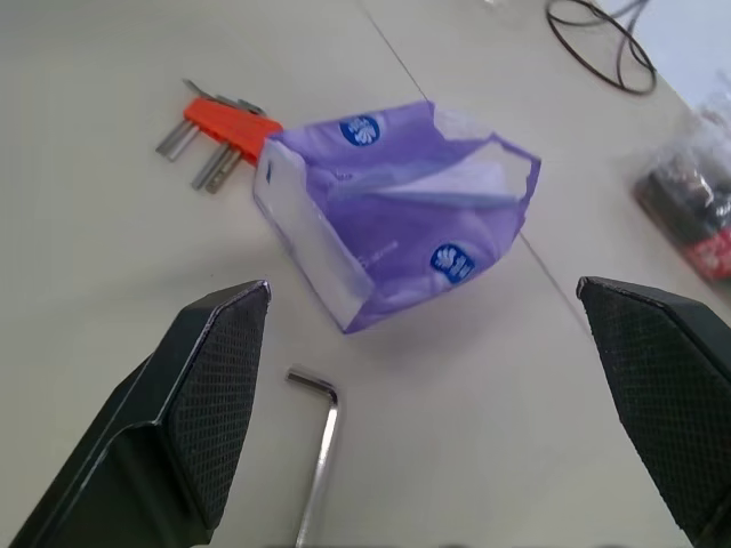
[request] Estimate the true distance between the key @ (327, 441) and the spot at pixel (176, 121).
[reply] Roughly 18.9 cm in a straight line.
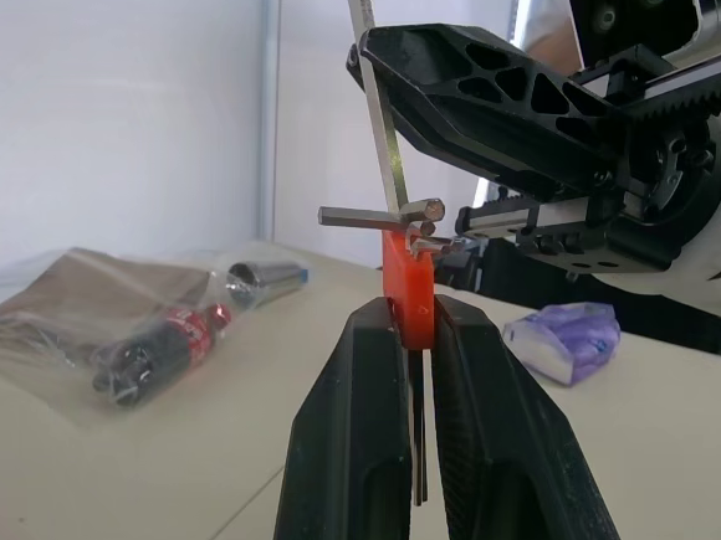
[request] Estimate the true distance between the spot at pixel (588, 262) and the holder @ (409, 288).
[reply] Roughly 7.0 cm in a straight line.
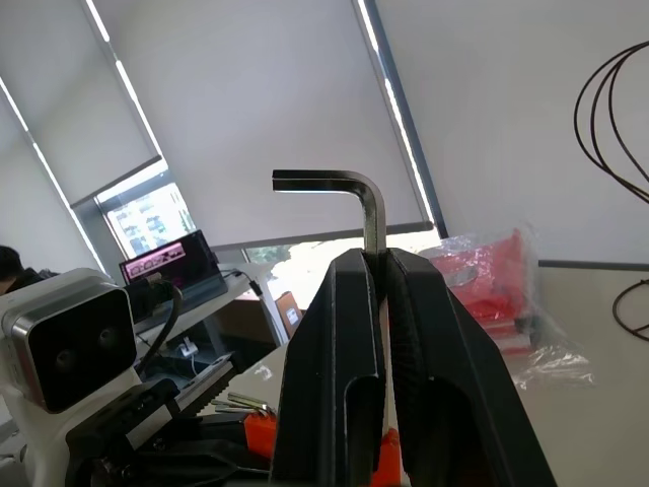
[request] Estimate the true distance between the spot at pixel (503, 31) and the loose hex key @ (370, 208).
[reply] Roughly 78.1 cm in a straight line.
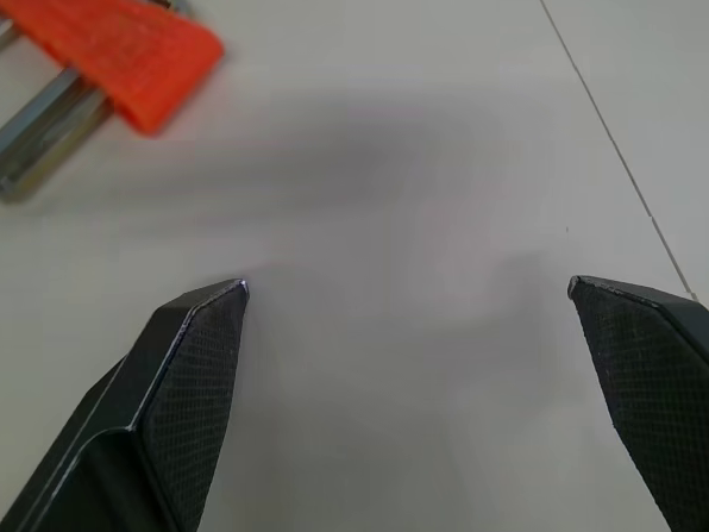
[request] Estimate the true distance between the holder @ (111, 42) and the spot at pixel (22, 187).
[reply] Roughly 4.1 cm in a straight line.
